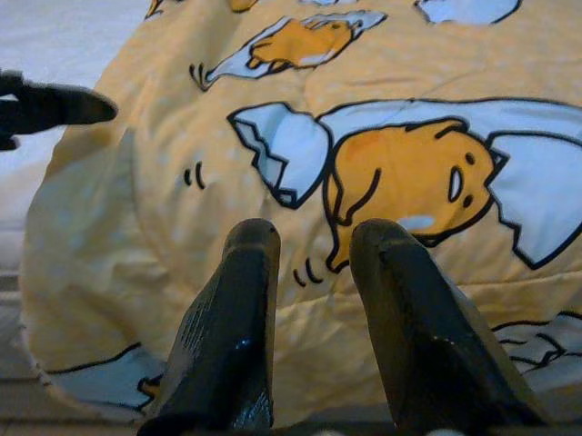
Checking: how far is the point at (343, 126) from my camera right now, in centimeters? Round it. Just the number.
35
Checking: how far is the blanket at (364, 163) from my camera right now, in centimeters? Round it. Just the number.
32
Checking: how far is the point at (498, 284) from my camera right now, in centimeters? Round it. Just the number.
31
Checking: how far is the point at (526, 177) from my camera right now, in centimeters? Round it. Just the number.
31
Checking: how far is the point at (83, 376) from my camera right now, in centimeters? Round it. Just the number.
36
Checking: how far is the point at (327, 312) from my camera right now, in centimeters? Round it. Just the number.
34
